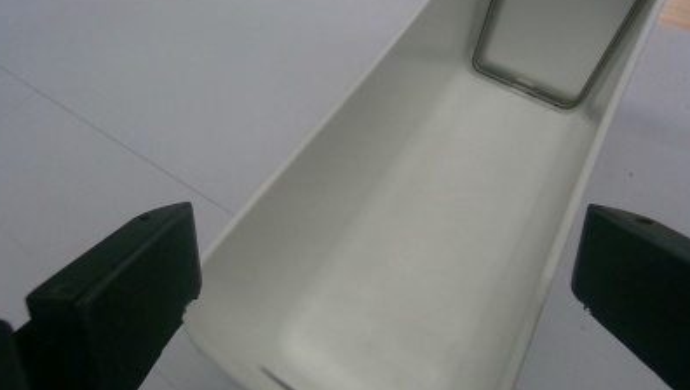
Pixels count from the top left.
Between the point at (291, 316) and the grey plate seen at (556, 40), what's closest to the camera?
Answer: point at (291, 316)
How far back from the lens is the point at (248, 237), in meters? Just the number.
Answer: 0.141
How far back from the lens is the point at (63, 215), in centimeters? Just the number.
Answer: 26.0
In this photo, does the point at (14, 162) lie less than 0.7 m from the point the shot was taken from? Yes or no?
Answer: Yes.
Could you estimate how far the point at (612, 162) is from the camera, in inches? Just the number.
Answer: 9.2
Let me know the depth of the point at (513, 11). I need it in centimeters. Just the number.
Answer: 24.4
